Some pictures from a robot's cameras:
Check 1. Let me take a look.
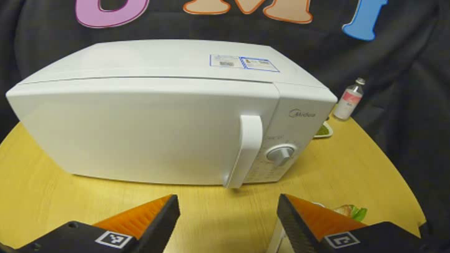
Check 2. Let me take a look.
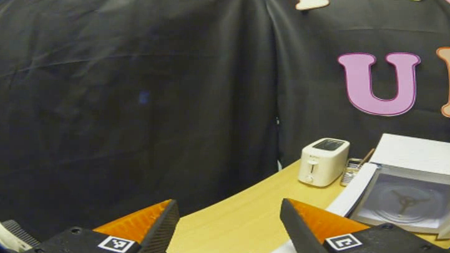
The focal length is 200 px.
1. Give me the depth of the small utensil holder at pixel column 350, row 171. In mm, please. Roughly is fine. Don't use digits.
five hundred ninety-six millimetres
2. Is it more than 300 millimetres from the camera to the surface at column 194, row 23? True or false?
true
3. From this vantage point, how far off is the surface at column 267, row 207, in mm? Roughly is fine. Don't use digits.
five hundred thirty-seven millimetres
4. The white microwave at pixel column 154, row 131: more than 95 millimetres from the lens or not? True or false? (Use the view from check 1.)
true
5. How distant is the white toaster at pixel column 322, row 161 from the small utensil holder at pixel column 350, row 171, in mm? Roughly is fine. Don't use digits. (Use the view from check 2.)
one hundred fifty millimetres
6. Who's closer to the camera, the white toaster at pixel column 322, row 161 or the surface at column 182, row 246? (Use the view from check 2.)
the surface at column 182, row 246
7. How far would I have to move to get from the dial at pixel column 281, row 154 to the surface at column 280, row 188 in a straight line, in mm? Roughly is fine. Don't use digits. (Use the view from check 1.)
one hundred forty-seven millimetres
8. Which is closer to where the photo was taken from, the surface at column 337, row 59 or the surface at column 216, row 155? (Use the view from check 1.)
the surface at column 216, row 155
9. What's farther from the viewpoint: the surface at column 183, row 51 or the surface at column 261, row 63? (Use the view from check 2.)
the surface at column 261, row 63
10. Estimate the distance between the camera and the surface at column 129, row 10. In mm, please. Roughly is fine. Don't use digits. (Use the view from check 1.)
four hundred seven millimetres
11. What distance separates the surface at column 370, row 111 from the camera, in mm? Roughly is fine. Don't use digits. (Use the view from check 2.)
five hundred eighty-four millimetres
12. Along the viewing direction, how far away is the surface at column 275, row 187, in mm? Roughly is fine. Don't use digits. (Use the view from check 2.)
six hundred forty-seven millimetres
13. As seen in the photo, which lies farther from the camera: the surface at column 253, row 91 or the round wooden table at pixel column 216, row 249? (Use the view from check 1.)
the round wooden table at pixel column 216, row 249
